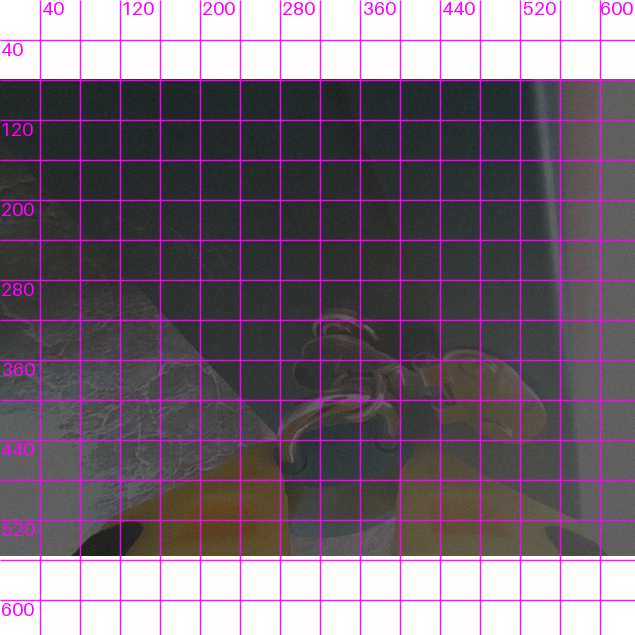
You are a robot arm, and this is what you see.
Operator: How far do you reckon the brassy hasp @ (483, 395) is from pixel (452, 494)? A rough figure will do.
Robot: 19 mm
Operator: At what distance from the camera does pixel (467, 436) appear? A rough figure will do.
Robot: 79 mm
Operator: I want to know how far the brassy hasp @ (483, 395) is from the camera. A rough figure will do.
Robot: 63 mm
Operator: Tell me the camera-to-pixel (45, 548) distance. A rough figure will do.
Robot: 121 mm
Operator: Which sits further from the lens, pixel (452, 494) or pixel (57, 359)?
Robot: pixel (57, 359)
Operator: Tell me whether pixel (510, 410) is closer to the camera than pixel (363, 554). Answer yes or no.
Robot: yes
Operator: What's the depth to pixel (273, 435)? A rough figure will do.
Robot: 170 mm
